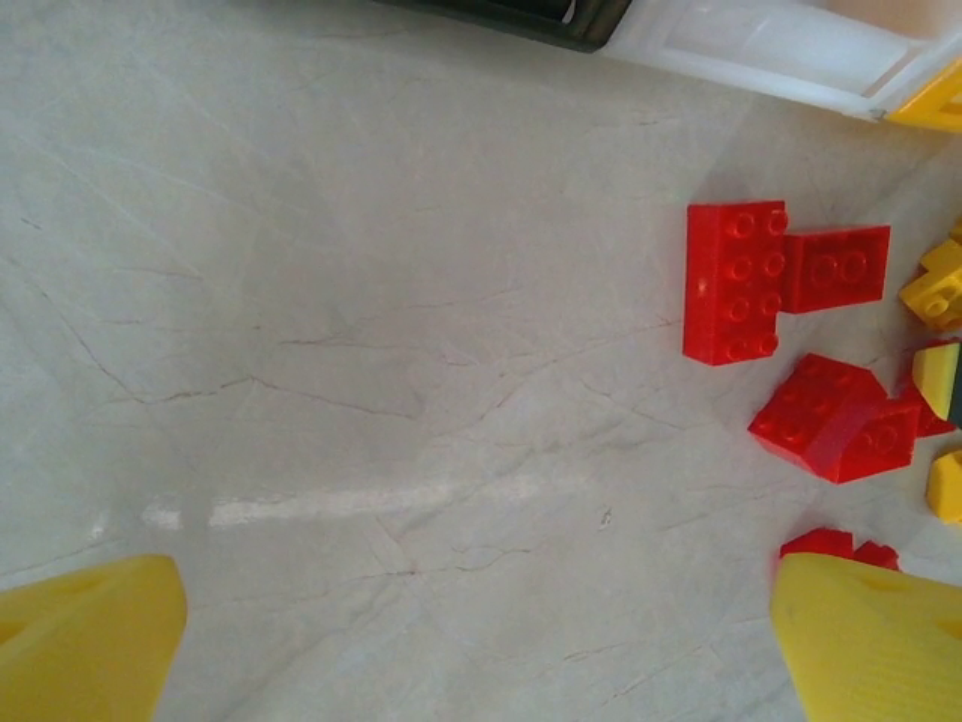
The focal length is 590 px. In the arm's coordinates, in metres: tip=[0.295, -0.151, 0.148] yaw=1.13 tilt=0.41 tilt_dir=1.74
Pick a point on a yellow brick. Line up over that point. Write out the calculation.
Yellow brick: at (943, 495)
Where the gripper would land: (352, 384)
Offset right in the picture ≈ 0.317 m
Offset up in the picture ≈ -0.090 m
Picture right, in the arm's axes = (cos(yaw), sin(yaw)) = (cos(1.13), sin(1.13)) = (0.427, 0.904)
Picture up, in the arm's axes = (-sin(yaw), cos(yaw)) = (-0.904, 0.427)
Move = offset right × picture right + offset up × picture up = 0.317 × (0.427, 0.904) + (-0.090) × (-0.904, 0.427) = (0.217, 0.248) m
Target = tip + move = (0.295, -0.151) + (0.217, 0.248) = (0.512, 0.097) m
Length of the move = √(0.217² + 0.248²) = 0.330 m
Lined up before the move (within 0.02 m)? 0.330 ≥ 0.02, so no
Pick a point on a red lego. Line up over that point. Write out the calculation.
Red lego: at (737, 259)
Where the gripper would land: (352, 384)
Offset right in the picture ≈ 0.142 m
Offset up in the picture ≈ 0.043 m
Picture right, in the arm's axes = (cos(yaw), sin(yaw)) = (cos(1.13), sin(1.13)) = (0.427, 0.904)
Picture up, in the arm's axes = (-sin(yaw), cos(yaw)) = (-0.904, 0.427)
Move = offset right × picture right + offset up × picture up = 0.142 × (0.427, 0.904) + 0.043 × (-0.904, 0.427) = (0.022, 0.147) m
Target = tip + move = (0.295, -0.151) + (0.022, 0.147) = (0.317, -0.004) m
Length of the move = √(0.022² + 0.147²) = 0.149 m
Lined up before the move (within 0.02 m)? 0.149 ≥ 0.02, so no
